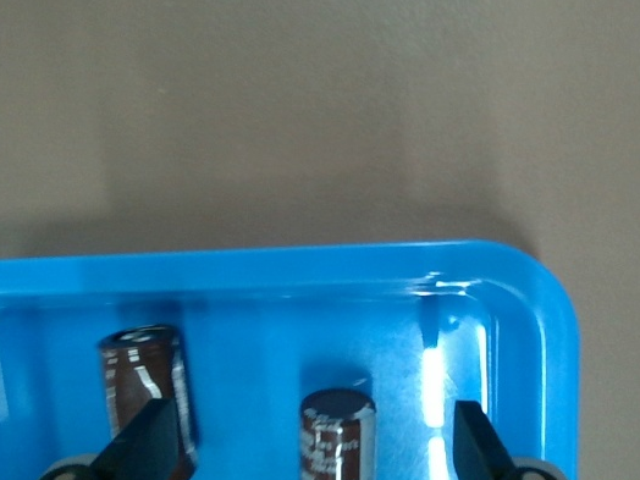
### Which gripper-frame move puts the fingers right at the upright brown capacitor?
right by 8 millimeters, down by 16 millimeters, forward by 6 millimeters

